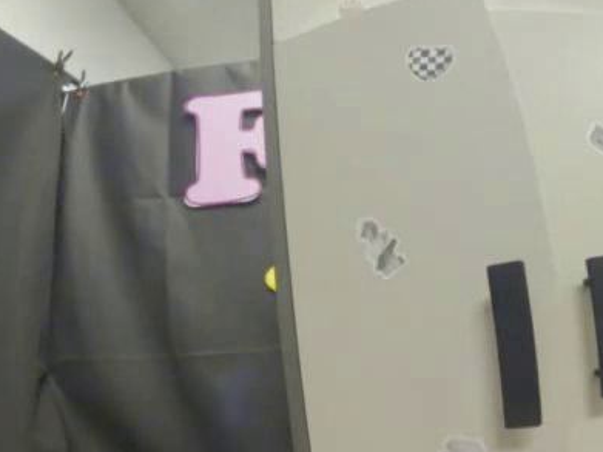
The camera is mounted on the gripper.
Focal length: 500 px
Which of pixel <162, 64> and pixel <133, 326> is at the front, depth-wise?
pixel <133, 326>
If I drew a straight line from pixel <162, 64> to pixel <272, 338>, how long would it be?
around 3088 millimeters
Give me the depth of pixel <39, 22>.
around 2061 millimeters
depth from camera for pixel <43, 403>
around 962 millimeters
